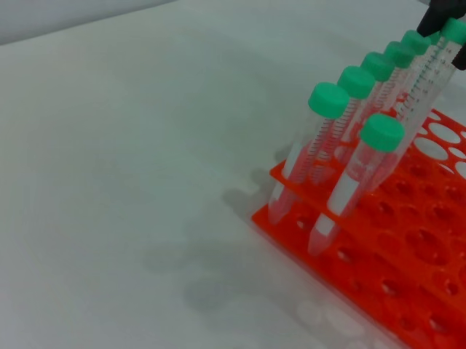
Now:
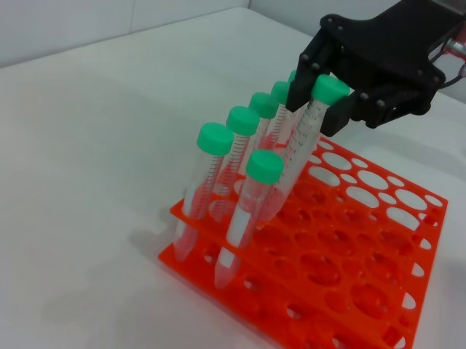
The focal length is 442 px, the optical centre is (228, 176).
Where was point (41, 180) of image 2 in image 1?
[140, 133]
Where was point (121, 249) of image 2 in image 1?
[215, 206]
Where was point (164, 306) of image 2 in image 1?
[256, 266]
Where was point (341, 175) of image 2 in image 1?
[450, 149]
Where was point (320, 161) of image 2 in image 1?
[427, 132]
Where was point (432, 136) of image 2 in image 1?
out of view
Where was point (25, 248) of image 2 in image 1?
[127, 196]
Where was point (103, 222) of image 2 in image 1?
[198, 178]
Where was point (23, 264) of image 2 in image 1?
[126, 211]
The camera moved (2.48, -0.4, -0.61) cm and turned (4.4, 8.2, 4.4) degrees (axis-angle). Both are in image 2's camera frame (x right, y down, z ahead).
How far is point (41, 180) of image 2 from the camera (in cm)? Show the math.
Same point in image 1: (140, 133)
Lens distortion: small
Without the rotation = (140, 133) rotated by (-4.4, -8.2, -4.4) degrees = (70, 176)
Parallax in x = 70 - 41 = 29 px
Pixels from centre = 70 - 228 = -158 px
Depth = (focal length * move right - pixels from centre * move ahead) / parallax = (442 * 2.48 - (-158) * (-0.61)) / 29 = (1096.16 - 96.38) / 29 = 999.78 / 29 = 34.5 cm
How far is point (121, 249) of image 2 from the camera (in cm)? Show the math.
Same point in image 1: (215, 206)
Lens distortion: small
Without the rotation = (215, 206) rotated by (-4.4, -8.2, -4.4) degrees = (154, 244)
Parallax in x = 154 - 121 = 33 px
Pixels from centre = 154 - 228 = -74 px
Depth = (focal length * move right - pixels from centre * move ahead) / parallax = (442 * 2.48 - (-74) * (-0.61)) / 33 = (1096.16 - 45.14) / 33 = 1051.02 / 33 = 31.8 cm
